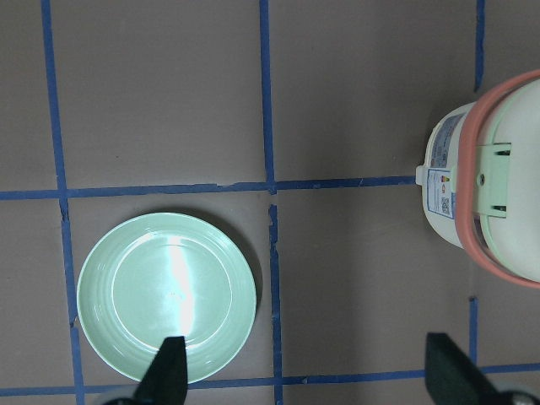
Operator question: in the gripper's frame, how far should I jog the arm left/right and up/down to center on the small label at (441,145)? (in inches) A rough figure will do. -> Right 6 inches; up 4 inches.
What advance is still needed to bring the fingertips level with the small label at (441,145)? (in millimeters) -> ~229 millimeters.
